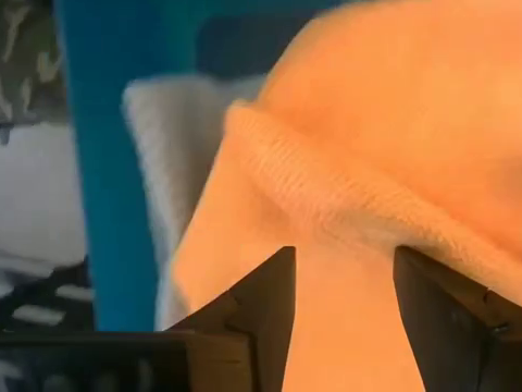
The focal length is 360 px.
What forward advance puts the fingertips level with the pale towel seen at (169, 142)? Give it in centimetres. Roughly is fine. 4
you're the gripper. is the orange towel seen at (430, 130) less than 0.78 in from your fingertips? No.
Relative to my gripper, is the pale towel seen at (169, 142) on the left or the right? left
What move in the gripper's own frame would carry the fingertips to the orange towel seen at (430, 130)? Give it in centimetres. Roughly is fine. right by 2 / up by 4 / forward by 1
